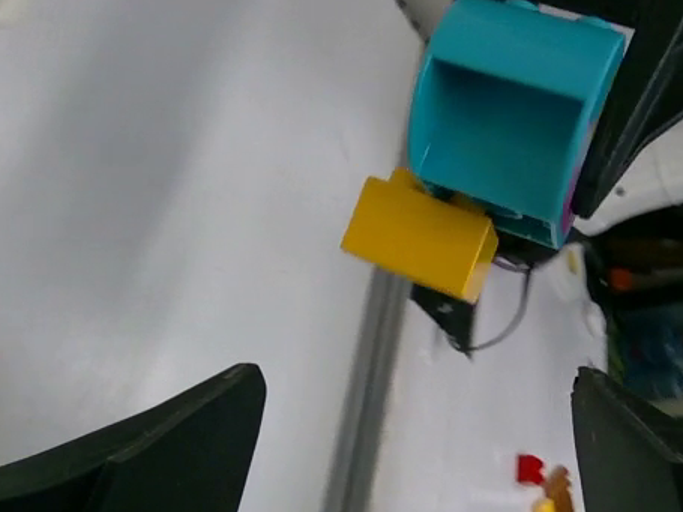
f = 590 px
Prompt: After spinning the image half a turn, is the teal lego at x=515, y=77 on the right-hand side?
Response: No

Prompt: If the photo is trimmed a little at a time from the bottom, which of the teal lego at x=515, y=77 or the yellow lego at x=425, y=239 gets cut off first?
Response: The yellow lego

